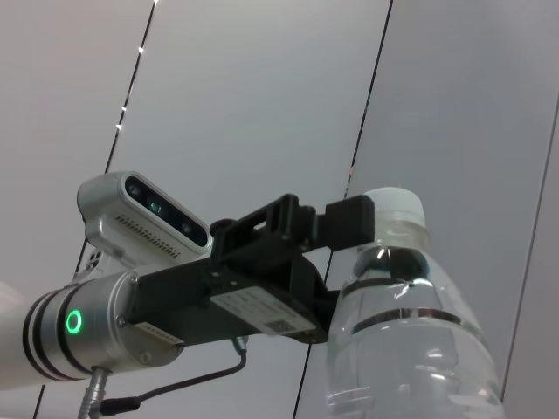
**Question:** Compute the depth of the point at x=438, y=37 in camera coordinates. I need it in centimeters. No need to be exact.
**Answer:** 83 cm

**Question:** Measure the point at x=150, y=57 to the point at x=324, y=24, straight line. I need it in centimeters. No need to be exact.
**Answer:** 31 cm

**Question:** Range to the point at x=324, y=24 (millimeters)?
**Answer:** 940 mm

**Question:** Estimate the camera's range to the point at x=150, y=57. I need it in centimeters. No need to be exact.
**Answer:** 82 cm

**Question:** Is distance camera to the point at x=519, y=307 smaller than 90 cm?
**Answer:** yes

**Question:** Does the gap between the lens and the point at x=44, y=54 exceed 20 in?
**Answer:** yes

